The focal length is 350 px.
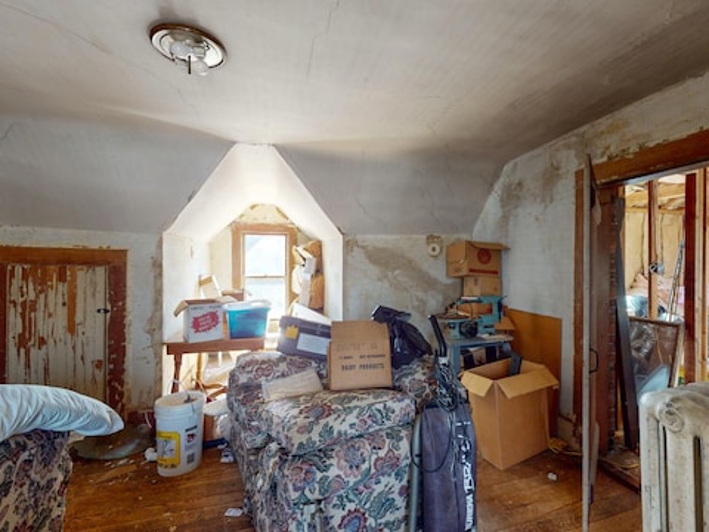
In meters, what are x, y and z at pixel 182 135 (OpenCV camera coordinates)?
(-1.08, -0.84, 2.35)

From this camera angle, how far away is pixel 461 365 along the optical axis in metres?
2.77

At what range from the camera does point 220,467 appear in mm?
2360

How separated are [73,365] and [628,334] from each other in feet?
13.4

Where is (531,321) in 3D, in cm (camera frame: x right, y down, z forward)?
(141, 44, 267)

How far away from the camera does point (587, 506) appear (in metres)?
1.42

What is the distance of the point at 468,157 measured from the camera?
2699mm

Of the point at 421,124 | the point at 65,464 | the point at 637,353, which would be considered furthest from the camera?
the point at 637,353

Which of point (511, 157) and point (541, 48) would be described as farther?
point (511, 157)

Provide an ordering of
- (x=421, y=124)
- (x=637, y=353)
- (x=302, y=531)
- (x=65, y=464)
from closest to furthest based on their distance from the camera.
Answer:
(x=302, y=531) < (x=65, y=464) < (x=421, y=124) < (x=637, y=353)

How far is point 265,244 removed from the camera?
5.36 m

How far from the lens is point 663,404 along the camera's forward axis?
0.98 meters

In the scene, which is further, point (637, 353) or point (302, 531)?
point (637, 353)

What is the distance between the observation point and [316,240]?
448 cm

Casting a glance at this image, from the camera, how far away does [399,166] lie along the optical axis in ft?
8.98

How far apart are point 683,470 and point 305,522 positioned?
48.9 inches

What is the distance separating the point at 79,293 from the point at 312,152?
2064 mm

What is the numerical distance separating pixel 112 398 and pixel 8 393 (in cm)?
183

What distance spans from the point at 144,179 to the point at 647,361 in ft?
12.9

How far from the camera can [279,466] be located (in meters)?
1.40

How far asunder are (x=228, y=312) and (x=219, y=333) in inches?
6.9

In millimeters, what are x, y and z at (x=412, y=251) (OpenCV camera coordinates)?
(573, -133, 3274)

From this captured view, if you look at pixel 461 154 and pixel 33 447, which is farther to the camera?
pixel 461 154
